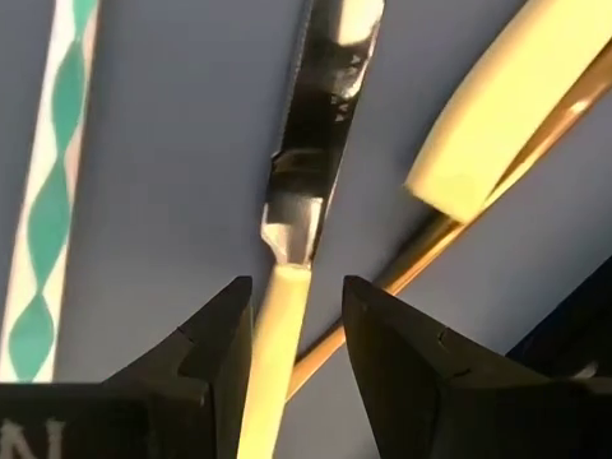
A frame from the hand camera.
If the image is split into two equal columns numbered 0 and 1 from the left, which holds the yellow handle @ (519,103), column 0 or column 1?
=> column 1
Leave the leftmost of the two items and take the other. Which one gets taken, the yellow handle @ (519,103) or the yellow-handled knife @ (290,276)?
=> the yellow handle
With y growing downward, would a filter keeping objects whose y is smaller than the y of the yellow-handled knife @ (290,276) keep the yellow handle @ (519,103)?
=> yes
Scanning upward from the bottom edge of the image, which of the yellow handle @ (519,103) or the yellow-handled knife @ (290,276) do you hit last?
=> the yellow handle
